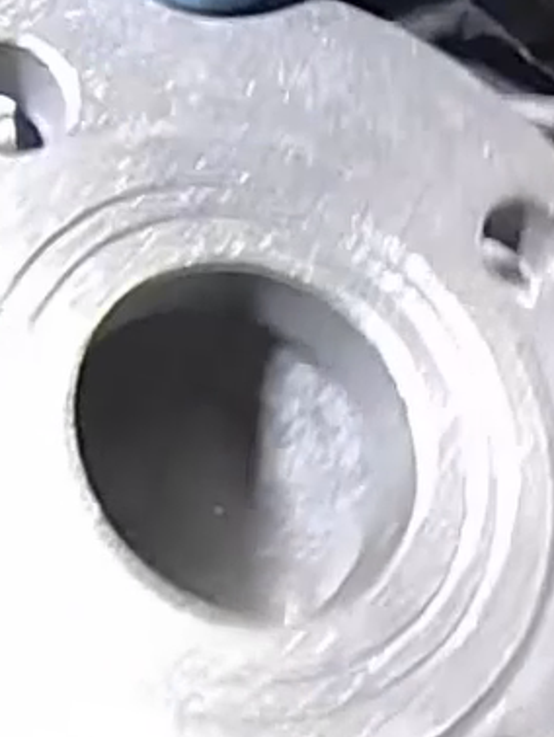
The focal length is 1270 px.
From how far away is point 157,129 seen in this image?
0.639 feet

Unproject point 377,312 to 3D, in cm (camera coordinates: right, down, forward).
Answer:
(1.5, -0.8, 19.2)

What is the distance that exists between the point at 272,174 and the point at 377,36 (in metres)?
0.037

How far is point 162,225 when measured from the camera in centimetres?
18.3

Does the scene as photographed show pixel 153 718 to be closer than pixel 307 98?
Yes

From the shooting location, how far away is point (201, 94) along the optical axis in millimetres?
198

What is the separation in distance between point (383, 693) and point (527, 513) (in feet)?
0.119

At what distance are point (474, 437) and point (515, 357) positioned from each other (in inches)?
0.66

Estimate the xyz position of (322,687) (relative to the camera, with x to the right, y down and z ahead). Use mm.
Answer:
(6, 42, 168)

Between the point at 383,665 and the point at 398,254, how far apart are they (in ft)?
0.208

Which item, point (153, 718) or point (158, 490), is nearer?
point (153, 718)

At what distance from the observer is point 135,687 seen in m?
0.160

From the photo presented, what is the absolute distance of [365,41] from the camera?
21.4 cm

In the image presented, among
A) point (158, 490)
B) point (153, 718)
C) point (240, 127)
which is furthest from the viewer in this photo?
point (158, 490)

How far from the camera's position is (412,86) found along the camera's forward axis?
0.215m

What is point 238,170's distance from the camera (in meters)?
0.194

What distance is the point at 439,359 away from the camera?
0.636ft

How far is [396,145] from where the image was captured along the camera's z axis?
0.209 m

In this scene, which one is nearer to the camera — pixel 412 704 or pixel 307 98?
pixel 412 704

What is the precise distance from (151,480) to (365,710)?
0.278 feet

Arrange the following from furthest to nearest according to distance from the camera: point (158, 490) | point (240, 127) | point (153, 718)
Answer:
point (158, 490)
point (240, 127)
point (153, 718)

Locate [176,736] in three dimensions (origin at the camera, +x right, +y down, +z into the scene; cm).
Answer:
(-1.3, 4.6, 15.8)
